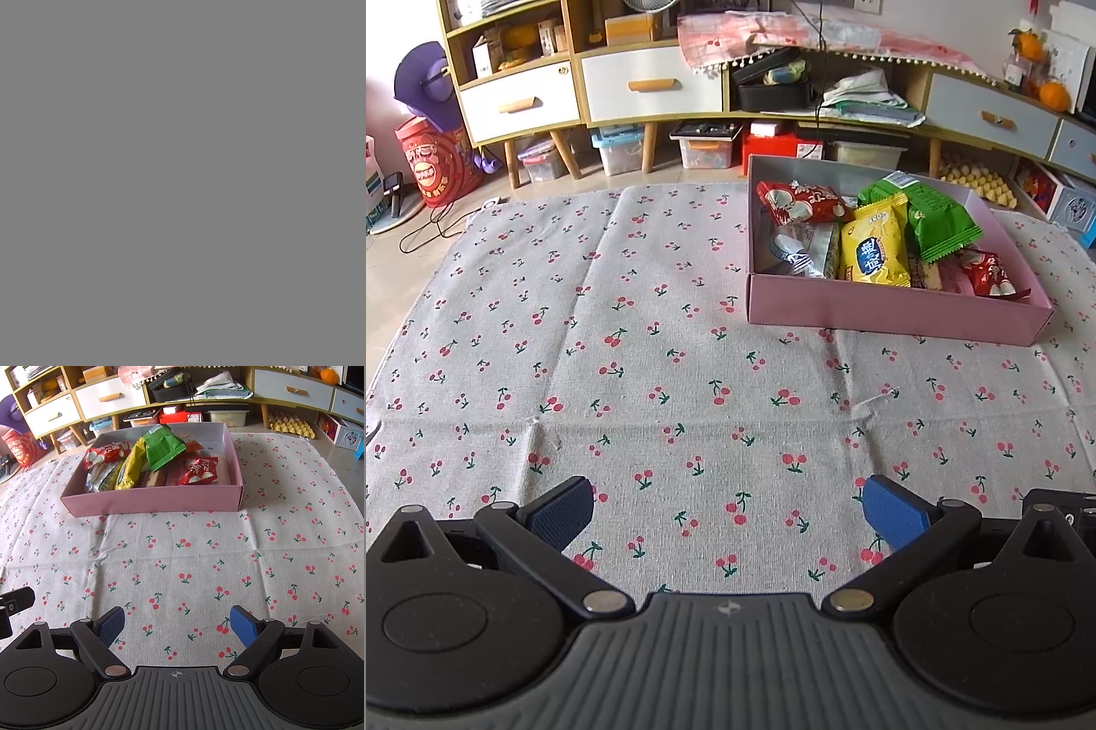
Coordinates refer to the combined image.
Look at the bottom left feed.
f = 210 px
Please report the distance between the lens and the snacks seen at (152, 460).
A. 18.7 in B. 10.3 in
B
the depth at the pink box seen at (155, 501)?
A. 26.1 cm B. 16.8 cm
A
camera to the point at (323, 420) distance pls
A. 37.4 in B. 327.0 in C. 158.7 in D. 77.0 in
A
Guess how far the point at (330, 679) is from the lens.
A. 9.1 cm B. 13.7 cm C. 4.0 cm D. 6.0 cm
C
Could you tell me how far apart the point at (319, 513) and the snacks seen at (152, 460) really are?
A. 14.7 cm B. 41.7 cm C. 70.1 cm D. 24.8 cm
D
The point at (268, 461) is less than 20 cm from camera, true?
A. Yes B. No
B
